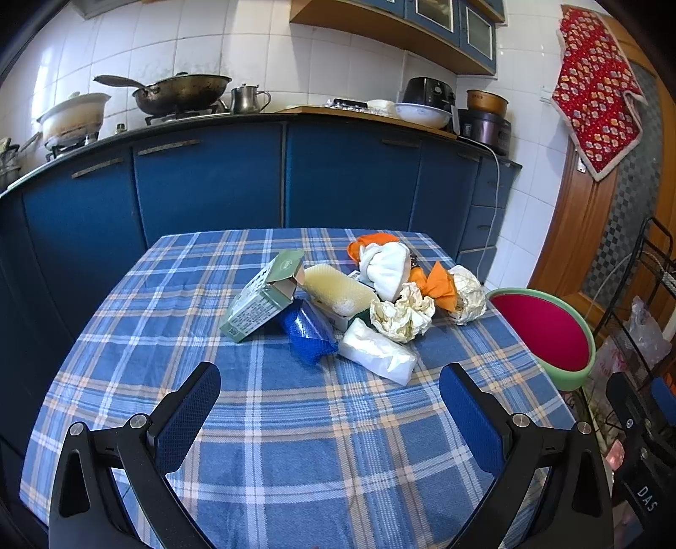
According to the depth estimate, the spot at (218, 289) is 32 centimeters from the camera.
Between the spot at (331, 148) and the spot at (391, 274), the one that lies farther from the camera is the spot at (331, 148).
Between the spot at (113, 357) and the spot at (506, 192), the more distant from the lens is the spot at (506, 192).
